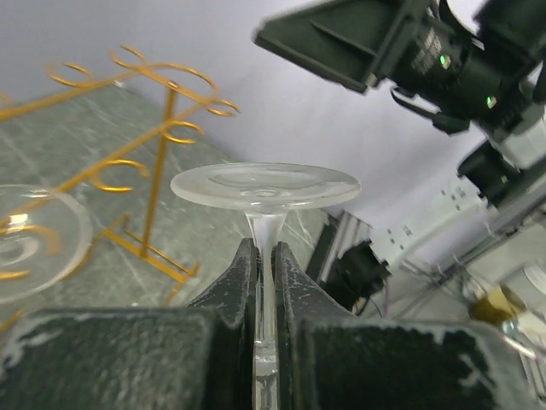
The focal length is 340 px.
Quick one: depth of the surface at column 289, row 14, in centimeters? Leave out the unit.
22.2
Depth check: is the surface at column 191, row 277 in front of the stem at column 265, row 248 from the camera's point of view? Return a boolean.
False
how far is the surface at column 81, row 81 from the stem at column 265, row 248 in real life
(in centimeters) Leave out the unit.
90.2
Who's farther from the camera here, the surface at column 81, row 81 or the surface at column 444, row 123?
surface at column 81, row 81
Roughly how much farther back than the surface at column 48, row 173 is the surface at column 417, row 305, in centimeters? Leave out the unit.
20.8
Could you estimate how far the surface at column 296, row 149 is from the camera, in centimeters? Leave out the unit.
86.5
